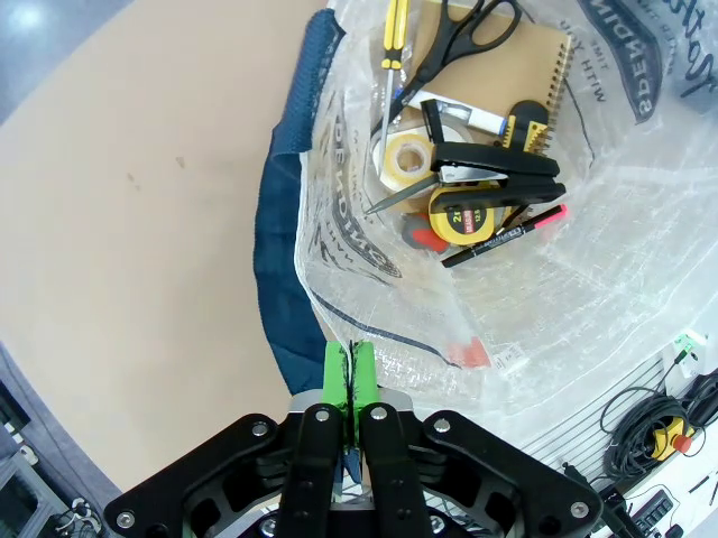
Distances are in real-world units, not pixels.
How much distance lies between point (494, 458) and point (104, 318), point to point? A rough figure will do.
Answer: 45 centimetres
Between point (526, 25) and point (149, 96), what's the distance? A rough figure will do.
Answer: 37 centimetres
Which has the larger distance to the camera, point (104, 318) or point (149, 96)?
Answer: point (104, 318)
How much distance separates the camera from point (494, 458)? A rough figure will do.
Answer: 9 centimetres
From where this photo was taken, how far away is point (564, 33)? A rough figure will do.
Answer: 28 centimetres
